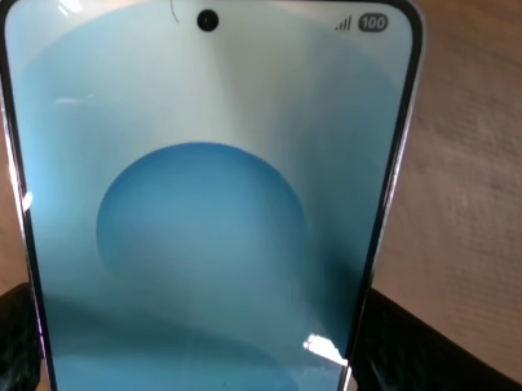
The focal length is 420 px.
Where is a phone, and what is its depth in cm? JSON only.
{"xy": [207, 100], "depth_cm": 6.8}
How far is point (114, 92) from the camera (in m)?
0.07
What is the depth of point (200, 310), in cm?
8.4
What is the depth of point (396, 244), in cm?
10.2
